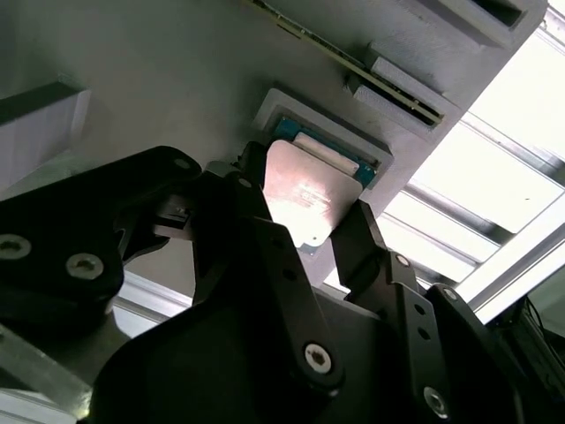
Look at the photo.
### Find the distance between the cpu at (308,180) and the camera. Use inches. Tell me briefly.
5.6 inches.

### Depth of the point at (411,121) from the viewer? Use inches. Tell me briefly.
Close to 4.8 inches.

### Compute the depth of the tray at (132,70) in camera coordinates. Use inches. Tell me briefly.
Maybe 5.6 inches.

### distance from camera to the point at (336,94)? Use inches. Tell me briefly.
The camera is 5.6 inches from the point at (336,94).

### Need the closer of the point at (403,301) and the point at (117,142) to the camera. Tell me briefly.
The nearer one is the point at (403,301).

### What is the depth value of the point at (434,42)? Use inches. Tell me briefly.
I'd say 5.1 inches.

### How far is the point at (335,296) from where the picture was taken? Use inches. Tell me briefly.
It's roughly 8.3 inches from the lens.

